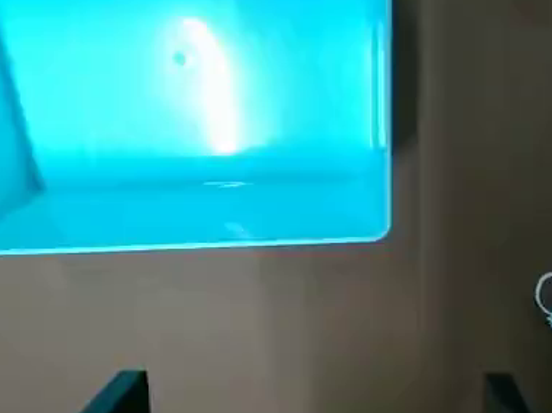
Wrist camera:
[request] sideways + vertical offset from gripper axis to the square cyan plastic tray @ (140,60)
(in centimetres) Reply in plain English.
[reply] Go 16.7 cm left and 12.4 cm up.
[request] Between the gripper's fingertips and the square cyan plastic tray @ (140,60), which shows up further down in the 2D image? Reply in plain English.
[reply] In the 2D image, the gripper's fingertips appear further down.
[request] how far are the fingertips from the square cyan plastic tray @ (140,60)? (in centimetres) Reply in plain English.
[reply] 38.0 cm, roughly.
